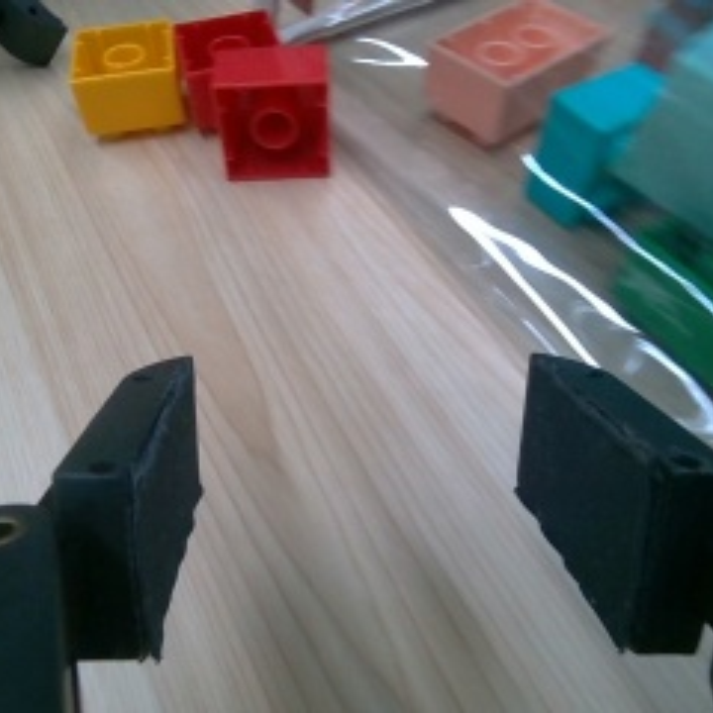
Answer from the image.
Q1. Is the yellow brick near [126, 72] the wrong answer to 'which is more to the left in this image, the yellow brick near [126, 72] or the red brick near [271, 90]?'
A1. no

Q2. If only the right half of the picture were kept, would the salmon brick near [515, 66] be cropped out?
A2. no

Q3. Suppose the yellow brick near [126, 72] leans over sideways onto the salmon brick near [515, 66]. Which side of the yellow brick near [126, 72] should be propped, right or left, camera's view?
A3. right

Q4. Asked to hand over the right-hand one of the two as seen in the picture, which would you give, the teal brick near [601, 141] or the red brick near [271, 90]?
A4. the teal brick

